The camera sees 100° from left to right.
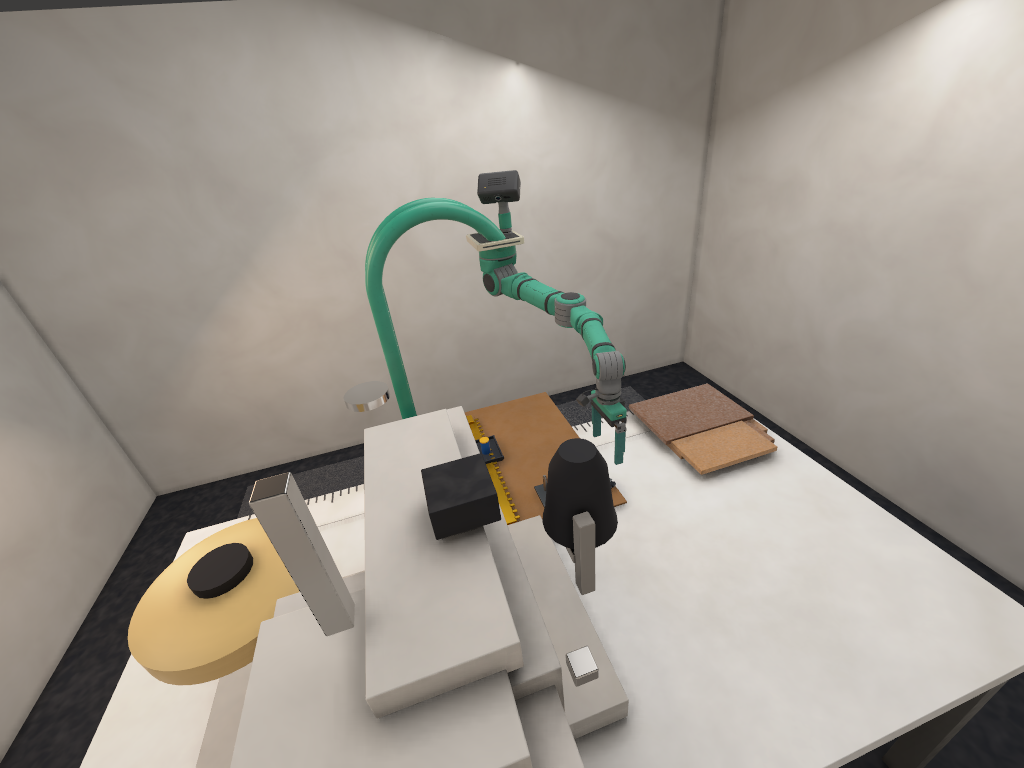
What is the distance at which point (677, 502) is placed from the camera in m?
1.303

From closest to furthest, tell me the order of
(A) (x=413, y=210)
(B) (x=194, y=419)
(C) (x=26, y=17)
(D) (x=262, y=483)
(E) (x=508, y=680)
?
1. (D) (x=262, y=483)
2. (E) (x=508, y=680)
3. (A) (x=413, y=210)
4. (C) (x=26, y=17)
5. (B) (x=194, y=419)

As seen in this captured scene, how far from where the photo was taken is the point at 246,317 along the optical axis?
7.867ft

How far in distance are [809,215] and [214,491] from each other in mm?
3758

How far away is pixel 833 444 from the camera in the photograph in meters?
2.359

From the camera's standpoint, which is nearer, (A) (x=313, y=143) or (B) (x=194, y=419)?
(A) (x=313, y=143)

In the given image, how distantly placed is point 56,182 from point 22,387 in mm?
949

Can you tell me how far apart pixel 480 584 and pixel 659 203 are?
2869mm

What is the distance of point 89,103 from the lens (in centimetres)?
183.0

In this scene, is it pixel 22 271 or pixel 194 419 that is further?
pixel 194 419

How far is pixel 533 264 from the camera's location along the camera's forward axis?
274.3 centimetres

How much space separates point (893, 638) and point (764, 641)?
267 millimetres

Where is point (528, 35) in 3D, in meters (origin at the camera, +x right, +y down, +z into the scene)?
(0.083, -1.760, 2.170)

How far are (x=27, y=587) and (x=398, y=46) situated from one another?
287.9 centimetres

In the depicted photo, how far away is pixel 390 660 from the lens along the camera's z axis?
1.473 feet

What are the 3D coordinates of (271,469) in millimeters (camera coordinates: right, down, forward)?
(-1592, 566, 2845)

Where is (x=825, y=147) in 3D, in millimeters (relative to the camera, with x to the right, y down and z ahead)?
(1479, -1116, 2028)

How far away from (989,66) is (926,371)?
1.104 meters

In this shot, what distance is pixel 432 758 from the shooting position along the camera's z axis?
407 mm

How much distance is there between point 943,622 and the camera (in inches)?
37.06

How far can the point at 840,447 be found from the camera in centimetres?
232.2

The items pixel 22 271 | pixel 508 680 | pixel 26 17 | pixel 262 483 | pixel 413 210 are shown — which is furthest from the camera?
pixel 22 271

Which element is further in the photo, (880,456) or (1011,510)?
(880,456)
